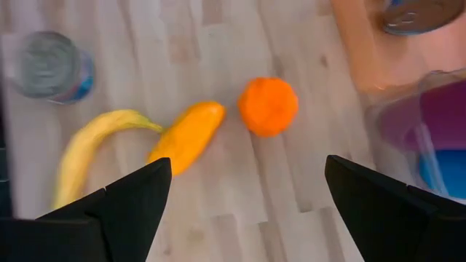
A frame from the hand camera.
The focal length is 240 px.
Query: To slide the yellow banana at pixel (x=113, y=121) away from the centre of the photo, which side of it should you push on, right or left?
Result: Right.
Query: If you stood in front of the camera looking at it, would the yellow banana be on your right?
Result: Yes.
